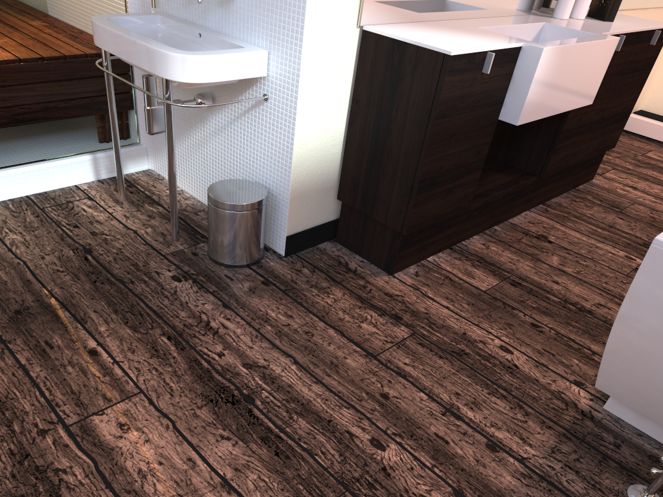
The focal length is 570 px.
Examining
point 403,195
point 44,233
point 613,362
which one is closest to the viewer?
point 613,362

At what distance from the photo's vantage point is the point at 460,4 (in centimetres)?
221

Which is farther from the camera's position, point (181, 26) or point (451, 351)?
point (181, 26)

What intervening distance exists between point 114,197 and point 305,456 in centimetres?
159

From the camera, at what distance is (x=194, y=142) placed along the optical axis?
8.05 ft

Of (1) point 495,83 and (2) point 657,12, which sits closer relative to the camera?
(1) point 495,83

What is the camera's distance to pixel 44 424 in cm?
149

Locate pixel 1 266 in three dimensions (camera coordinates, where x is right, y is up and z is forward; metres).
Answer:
(-1.16, 0.02, 2.03)

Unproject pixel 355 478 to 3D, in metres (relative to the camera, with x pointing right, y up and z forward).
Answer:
(0.06, -0.53, 1.46)

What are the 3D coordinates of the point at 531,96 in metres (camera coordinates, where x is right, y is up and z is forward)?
(0.71, 0.62, 2.04)

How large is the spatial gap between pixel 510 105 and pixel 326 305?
98cm

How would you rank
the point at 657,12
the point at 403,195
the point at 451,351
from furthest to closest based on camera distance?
the point at 657,12, the point at 403,195, the point at 451,351

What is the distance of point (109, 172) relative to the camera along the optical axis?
2689 mm

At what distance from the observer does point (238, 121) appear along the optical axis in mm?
2172

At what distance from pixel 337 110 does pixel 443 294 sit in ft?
2.58

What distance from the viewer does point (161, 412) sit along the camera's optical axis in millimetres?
1561

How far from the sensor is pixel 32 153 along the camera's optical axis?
7.95ft

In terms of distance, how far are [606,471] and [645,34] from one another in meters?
2.11

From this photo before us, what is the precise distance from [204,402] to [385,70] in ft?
3.94

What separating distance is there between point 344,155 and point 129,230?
920mm

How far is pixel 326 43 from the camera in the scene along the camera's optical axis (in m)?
1.86

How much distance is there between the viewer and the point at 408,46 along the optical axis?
1810 millimetres

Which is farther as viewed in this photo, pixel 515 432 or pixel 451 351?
pixel 451 351
